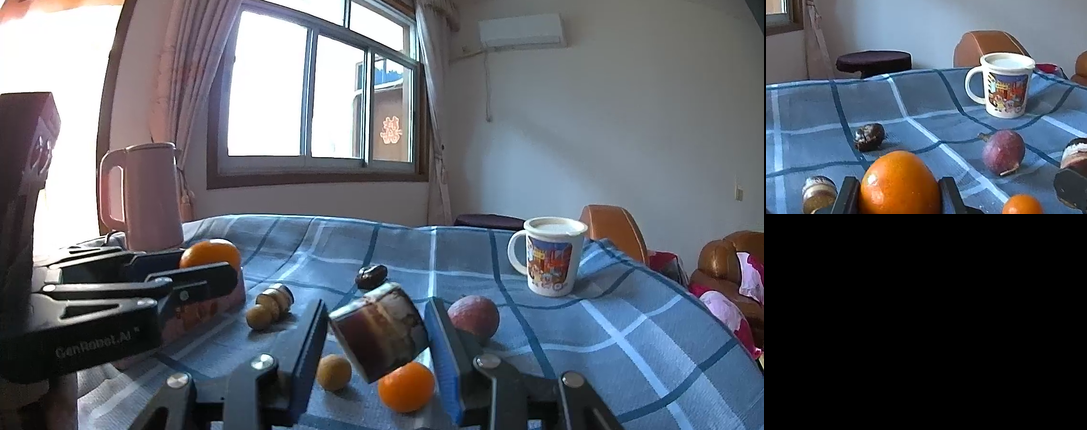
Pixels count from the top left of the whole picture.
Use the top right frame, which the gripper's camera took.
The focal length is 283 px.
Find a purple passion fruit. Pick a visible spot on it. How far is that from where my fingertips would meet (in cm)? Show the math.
Where the fingertips would meet: pixel (895, 185), depth ≈ 13.1 cm
Purple passion fruit: pixel (1004, 151), depth ≈ 28.3 cm
Ahead = object depth − fingertip depth = 28.3 − 13.1 = 15.2 cm
Right of the fingertips ≈ 11.5 cm
Down from the fingertips ≈ 0.7 cm
Straight-line distance = √(ahead² + right² + down²) = √(15.2² + 11.5² + 0.7²) = 19.1 cm
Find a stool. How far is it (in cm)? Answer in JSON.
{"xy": [873, 61], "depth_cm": 214.3}
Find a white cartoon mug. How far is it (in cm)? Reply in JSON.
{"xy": [1006, 89], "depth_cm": 44.2}
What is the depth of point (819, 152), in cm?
35.4
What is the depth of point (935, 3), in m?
2.430
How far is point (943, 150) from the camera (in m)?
0.355
